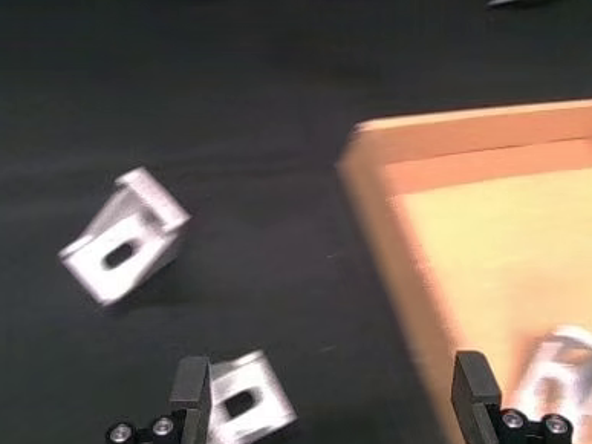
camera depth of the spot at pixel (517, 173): 39.3 cm.
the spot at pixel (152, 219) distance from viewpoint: 28.0 cm.
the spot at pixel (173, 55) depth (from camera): 36.4 cm.
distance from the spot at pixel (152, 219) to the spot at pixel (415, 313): 13.7 cm.
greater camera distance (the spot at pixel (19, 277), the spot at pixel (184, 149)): The spot at pixel (184, 149).
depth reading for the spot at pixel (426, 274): 29.2 cm.
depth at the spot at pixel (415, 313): 30.7 cm.
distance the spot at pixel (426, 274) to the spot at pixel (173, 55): 20.1 cm.
